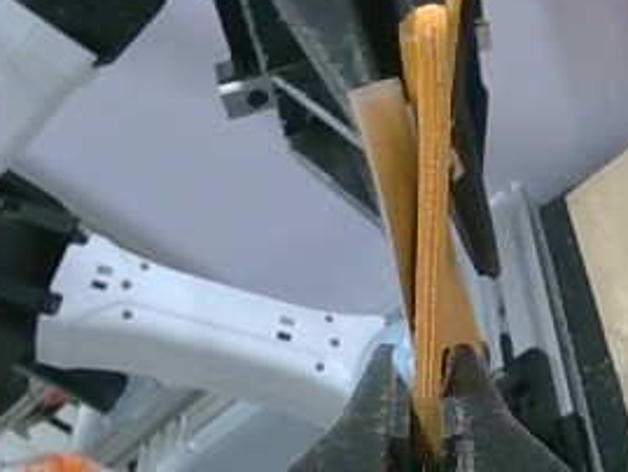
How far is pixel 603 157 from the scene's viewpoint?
79.4 cm

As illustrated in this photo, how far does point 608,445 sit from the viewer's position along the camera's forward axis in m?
0.58

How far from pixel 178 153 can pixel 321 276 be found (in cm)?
18.5

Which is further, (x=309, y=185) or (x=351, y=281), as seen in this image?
(x=351, y=281)

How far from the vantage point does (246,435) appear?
3.155ft

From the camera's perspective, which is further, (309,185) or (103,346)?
(309,185)

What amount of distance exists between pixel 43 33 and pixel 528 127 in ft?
1.68

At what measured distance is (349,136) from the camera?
23.1cm

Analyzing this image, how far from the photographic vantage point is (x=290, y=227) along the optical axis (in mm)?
859

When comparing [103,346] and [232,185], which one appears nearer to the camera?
[103,346]

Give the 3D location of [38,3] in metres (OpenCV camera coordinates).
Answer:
(-0.097, -0.083, 0.344)

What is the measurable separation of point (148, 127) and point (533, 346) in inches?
14.54

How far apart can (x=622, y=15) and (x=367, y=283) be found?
34.8cm

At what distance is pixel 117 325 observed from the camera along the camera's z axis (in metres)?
0.50

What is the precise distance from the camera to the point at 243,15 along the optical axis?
249mm

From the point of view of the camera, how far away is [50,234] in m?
0.52

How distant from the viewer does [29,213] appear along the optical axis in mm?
511

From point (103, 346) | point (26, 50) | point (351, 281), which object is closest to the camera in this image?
point (26, 50)

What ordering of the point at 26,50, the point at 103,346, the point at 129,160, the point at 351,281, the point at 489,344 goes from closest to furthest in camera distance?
the point at 26,50
the point at 103,346
the point at 489,344
the point at 129,160
the point at 351,281

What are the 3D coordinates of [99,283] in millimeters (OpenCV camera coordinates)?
(-115, 26, 514)

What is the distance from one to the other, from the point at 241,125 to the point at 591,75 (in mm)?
296

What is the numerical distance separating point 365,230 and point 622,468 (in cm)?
36.0

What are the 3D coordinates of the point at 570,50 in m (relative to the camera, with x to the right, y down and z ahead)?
(0.208, -0.151, 0.729)
